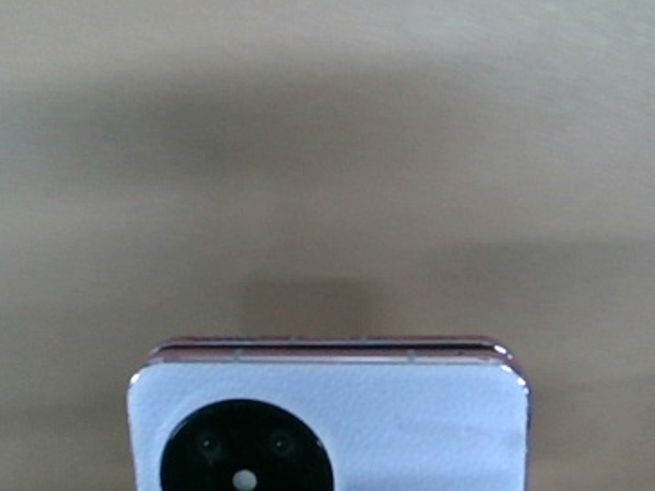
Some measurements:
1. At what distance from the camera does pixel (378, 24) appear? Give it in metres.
approximately 0.194 metres
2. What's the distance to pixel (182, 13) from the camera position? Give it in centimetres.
approximately 19.9 centimetres
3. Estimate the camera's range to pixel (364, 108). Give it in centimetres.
approximately 19.9 centimetres
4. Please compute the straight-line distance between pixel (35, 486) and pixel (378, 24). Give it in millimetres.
approximately 187 millimetres
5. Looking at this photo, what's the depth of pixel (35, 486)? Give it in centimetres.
approximately 23.8 centimetres
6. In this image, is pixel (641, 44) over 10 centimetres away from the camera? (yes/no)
yes
